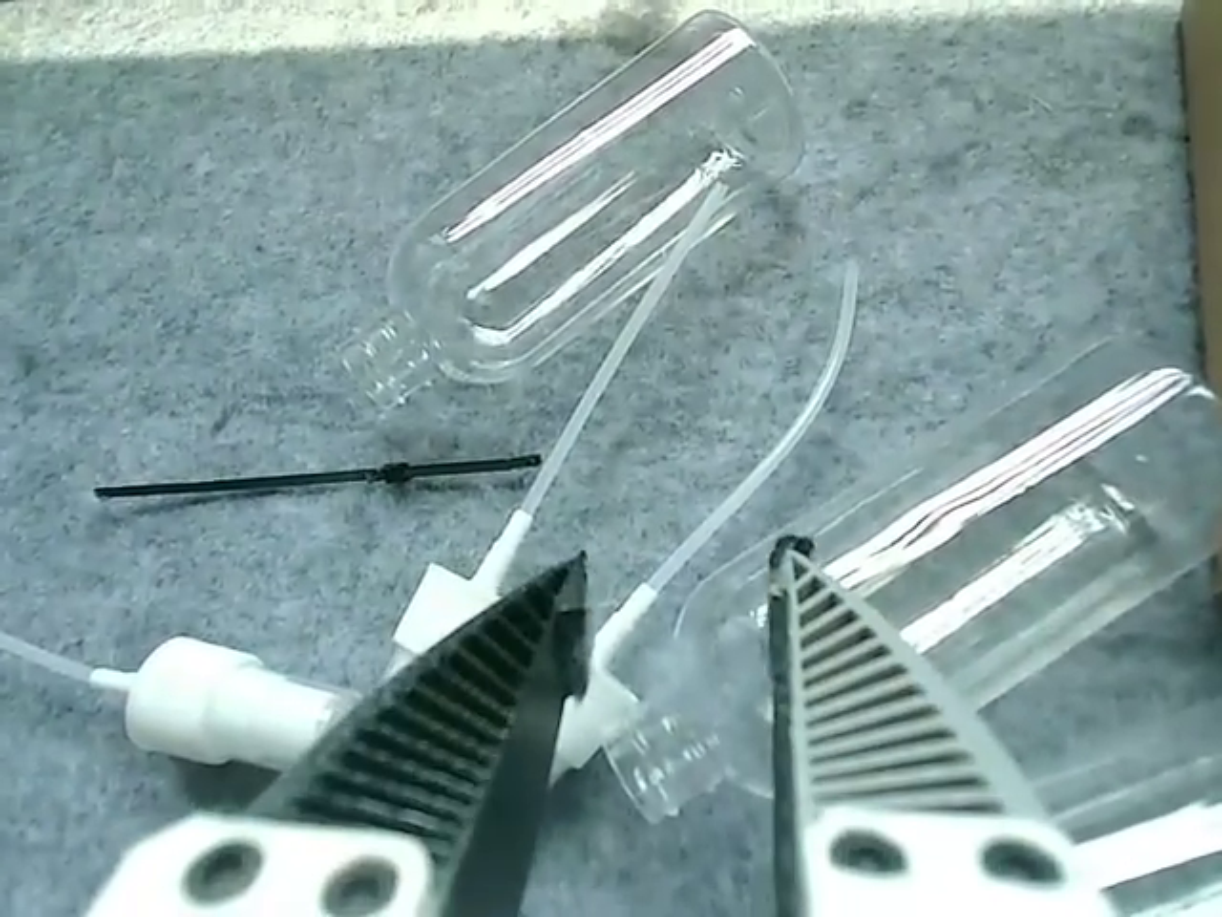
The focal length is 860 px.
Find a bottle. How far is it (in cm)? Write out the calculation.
Location: (527, 253)
Endpoints: (355, 381), (778, 70)
Size in pixels = √((778 - 355)² + (381 - 70)²) = 525 px
Actual size ≈ 13.6 cm
Distance from the camera = focal length · actual size / size in pixels = 860 · 13.6 / 525 = 22.3 cm
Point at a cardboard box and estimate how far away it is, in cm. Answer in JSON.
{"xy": [1203, 86], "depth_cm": 18.5}
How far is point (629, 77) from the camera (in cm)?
23.6
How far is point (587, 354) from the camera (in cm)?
20.2
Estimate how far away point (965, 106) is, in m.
0.21
